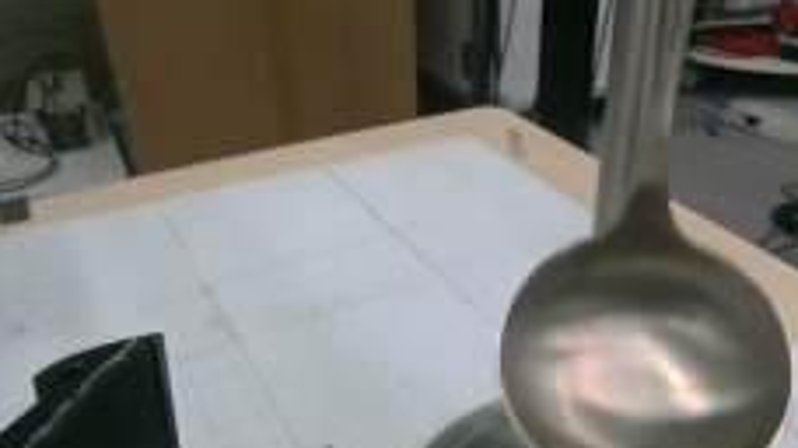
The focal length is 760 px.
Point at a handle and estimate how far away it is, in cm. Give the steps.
Location: (642, 82)
Endpoints: (610, 68), (676, 76)
Apparent span = √((676 − 610)² + (76 − 68)²) = 66 px
True span ≈ 1.7 cm
Distance from the camera = focal length × true span ÷ apparent span = 760 × 1.7 ÷ 66 = 19.6 cm
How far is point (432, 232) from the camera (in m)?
0.504
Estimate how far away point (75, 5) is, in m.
2.253
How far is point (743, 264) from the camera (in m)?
0.497
